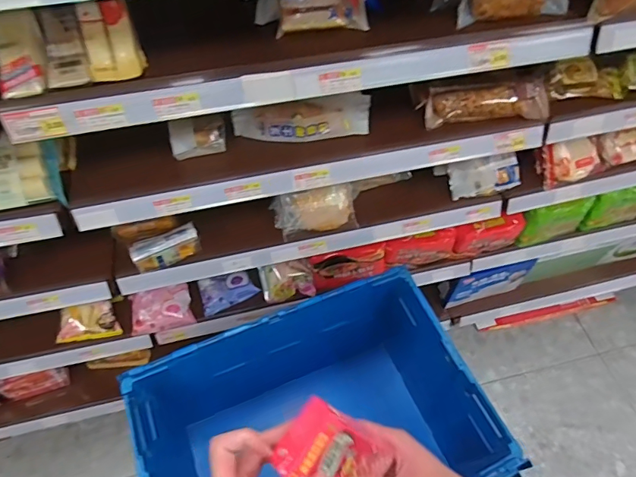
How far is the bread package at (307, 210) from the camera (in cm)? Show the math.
Edge pixels: (274, 218), (353, 204)
True size ~ 17.5 cm
Size in pixels = sqrt((353 - 274)**2 + (218 - 204)**2) = 80 px
Focal length ~ 440 px
Depth = focal length * true size / size in pixels = 440 * 17.5 / 80 = 96.2 cm
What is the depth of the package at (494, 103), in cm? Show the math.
Edge pixels: (425, 108), (548, 97)
True size ~ 24.0 cm
Size in pixels = sqrt((548 - 425)**2 + (108 - 97)**2) = 123 px
Depth = focal length * true size / size in pixels = 440 * 24.0 / 123 = 85.9 cm
